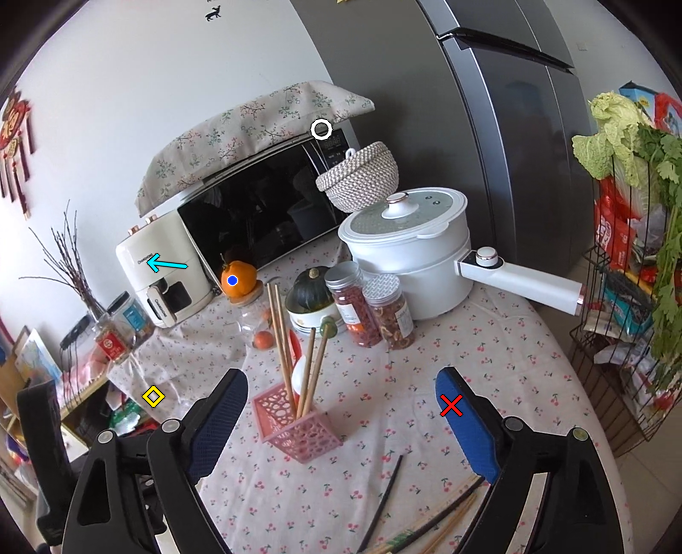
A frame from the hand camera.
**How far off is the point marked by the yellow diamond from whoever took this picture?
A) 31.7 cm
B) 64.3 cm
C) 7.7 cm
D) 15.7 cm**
B

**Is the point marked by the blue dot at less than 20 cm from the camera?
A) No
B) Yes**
A

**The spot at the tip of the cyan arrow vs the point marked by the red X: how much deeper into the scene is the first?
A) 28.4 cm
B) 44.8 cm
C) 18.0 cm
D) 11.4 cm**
B

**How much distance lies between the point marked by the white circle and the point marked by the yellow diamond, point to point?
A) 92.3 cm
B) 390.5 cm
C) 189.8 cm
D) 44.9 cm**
A

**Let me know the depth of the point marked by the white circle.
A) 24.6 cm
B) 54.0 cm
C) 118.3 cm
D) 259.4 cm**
B

